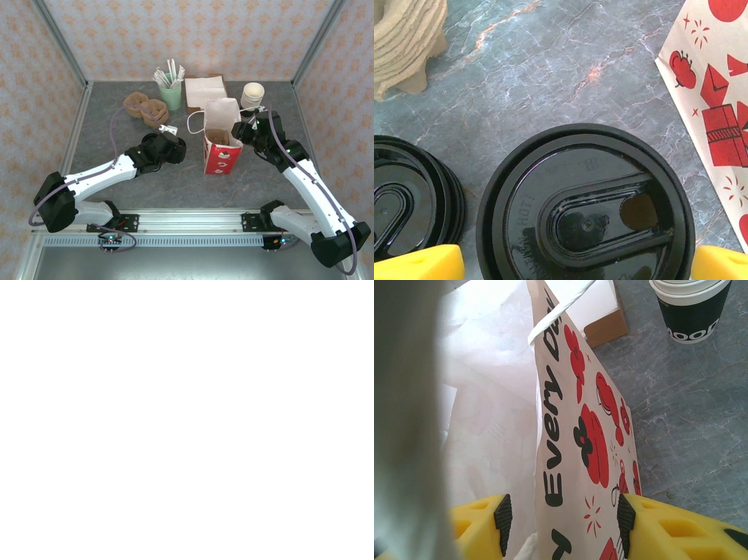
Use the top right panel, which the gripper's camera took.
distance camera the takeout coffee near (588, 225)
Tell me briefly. About 10.9 centimeters.
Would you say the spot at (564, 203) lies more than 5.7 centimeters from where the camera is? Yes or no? Yes
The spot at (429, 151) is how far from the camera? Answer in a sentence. That's 24.4 centimeters.
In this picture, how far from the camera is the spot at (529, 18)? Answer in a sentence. I'd say 29.4 centimeters.
